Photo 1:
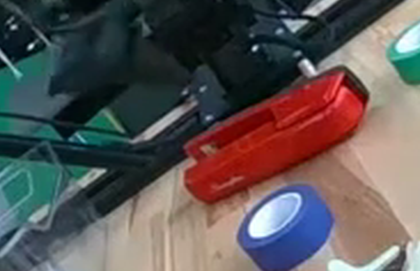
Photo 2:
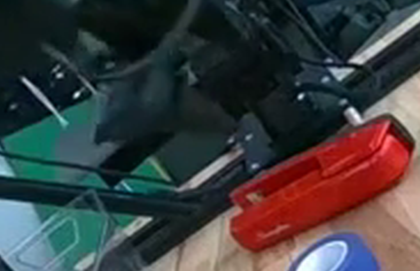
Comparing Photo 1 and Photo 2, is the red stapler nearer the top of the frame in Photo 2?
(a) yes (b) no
(b)
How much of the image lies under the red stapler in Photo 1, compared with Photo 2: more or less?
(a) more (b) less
(a)
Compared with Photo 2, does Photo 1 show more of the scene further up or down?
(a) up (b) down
(b)
